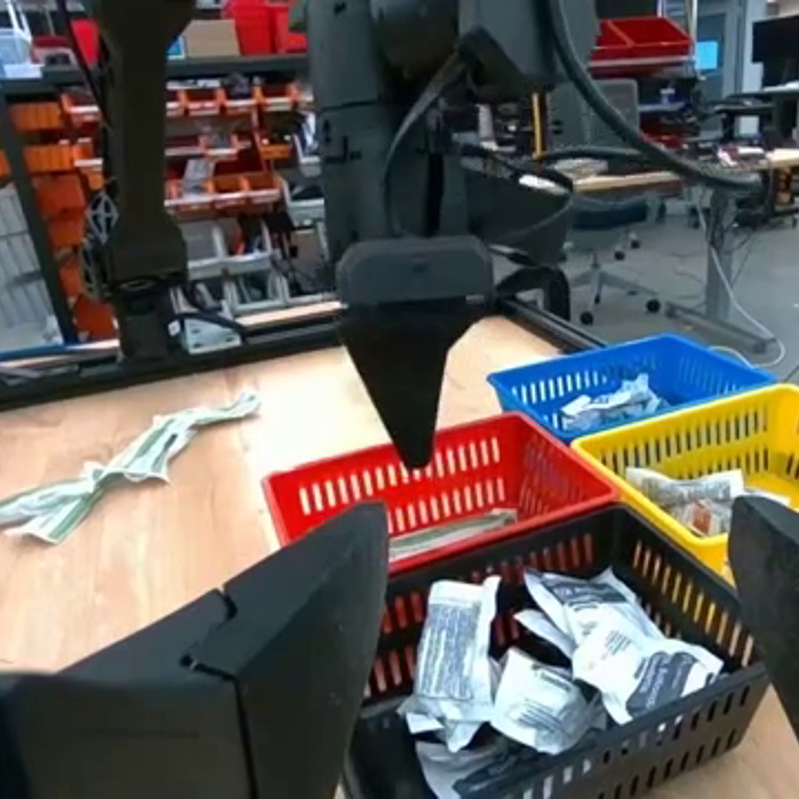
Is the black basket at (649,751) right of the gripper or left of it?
Confirmed: right.

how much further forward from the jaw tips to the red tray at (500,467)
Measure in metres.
About 0.290 m.

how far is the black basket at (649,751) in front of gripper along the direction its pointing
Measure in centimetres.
I'd say 8.9 cm.

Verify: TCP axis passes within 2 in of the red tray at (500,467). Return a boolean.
False

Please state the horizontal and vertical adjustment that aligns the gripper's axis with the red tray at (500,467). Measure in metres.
It's 0.003 m left and 0.127 m down in the gripper's frame.

